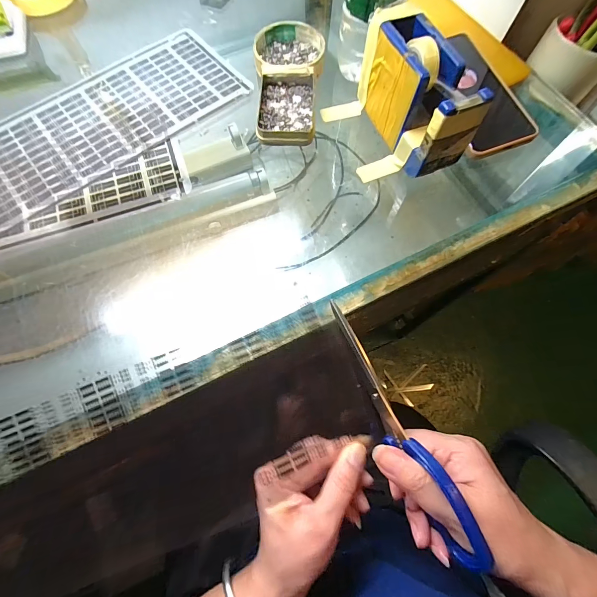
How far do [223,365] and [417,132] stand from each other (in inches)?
10.87

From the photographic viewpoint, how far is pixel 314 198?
1.676 feet

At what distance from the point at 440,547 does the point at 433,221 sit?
43.0 centimetres

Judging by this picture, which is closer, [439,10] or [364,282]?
[364,282]

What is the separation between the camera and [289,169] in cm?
53.1

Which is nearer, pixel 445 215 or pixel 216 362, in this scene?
pixel 216 362

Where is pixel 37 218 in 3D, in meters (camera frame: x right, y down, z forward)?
(-0.253, -0.077, 0.297)

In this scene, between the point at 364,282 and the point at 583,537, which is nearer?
the point at 364,282

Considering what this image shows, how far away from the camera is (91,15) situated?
1.657ft

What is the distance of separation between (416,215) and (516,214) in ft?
0.660

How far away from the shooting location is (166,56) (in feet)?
1.246

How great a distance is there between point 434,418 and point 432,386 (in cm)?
9.7

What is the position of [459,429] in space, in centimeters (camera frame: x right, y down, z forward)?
(50.2, 40.6, 95.7)

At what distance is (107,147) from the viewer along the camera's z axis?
0.329 metres

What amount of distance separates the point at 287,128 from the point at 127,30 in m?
0.458

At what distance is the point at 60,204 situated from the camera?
0.305 metres

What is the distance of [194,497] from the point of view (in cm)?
49.7

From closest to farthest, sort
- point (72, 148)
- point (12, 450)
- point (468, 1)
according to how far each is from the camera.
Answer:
point (12, 450)
point (72, 148)
point (468, 1)

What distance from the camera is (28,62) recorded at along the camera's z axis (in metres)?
0.397

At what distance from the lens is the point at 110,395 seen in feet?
0.767

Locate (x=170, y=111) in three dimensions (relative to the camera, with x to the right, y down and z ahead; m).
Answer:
(-0.144, -0.210, 0.346)

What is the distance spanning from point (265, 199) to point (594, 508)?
539 millimetres

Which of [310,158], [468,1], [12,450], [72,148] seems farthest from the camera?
[310,158]
